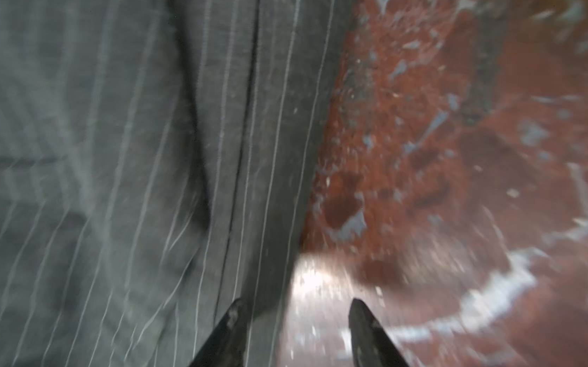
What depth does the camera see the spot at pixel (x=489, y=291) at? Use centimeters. Around 9.5 cm
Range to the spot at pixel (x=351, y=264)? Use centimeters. Around 10.6 cm
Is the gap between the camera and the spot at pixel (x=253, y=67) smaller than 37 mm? No
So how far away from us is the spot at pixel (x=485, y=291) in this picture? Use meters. Around 0.095 m
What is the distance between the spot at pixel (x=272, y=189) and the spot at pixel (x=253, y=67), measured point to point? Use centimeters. Around 4.7 cm
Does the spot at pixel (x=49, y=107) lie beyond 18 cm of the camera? No
